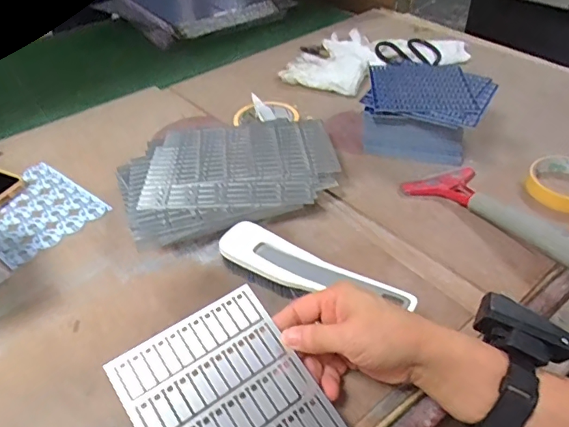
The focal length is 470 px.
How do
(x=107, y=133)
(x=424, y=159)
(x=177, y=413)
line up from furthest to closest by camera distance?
(x=107, y=133) → (x=424, y=159) → (x=177, y=413)

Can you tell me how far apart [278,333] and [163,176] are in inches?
10.63

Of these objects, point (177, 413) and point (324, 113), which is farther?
point (324, 113)

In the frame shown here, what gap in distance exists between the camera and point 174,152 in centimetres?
59.6

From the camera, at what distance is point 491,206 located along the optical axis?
0.531 meters

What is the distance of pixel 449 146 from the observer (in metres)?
0.609

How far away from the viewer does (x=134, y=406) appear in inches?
12.82

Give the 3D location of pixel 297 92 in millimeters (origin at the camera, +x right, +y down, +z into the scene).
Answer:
(21, -202, 794)

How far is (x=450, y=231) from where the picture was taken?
0.520 m

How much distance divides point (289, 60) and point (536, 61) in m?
0.438

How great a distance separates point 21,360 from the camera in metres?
0.413

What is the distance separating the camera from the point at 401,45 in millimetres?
878

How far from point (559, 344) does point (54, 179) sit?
1.925 ft

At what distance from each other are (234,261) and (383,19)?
2.607ft

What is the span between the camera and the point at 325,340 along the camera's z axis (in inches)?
13.60

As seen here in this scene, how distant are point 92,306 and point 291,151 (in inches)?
11.32

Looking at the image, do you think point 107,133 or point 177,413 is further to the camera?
point 107,133

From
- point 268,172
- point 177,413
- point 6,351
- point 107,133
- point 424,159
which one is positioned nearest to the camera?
point 177,413

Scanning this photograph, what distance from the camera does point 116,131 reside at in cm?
70.9

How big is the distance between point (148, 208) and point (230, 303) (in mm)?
190

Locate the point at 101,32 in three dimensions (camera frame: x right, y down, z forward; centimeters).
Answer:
(-39.8, -39.4, 103.1)

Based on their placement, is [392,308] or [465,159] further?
[465,159]

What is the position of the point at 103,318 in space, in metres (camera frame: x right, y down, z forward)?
(-0.170, 0.099, 0.446)
